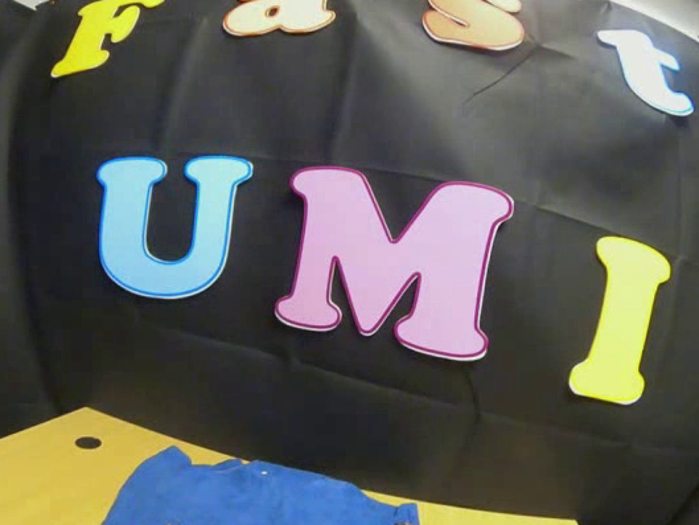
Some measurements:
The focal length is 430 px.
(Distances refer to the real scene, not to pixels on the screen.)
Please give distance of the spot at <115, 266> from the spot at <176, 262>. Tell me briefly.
~15.1 centimetres

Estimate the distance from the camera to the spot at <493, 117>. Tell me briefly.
70.6 centimetres.

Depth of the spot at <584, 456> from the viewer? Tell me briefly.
It's about 60.1 centimetres away.

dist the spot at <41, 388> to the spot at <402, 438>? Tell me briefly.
Close to 90.3 centimetres.

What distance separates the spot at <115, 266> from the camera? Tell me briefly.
Depth: 78.3 centimetres.

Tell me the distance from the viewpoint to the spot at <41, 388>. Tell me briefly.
83.4 centimetres from the camera.

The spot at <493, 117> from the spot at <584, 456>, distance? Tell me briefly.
Straight line: 69.6 centimetres.

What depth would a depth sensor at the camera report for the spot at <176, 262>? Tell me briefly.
76.5 centimetres.

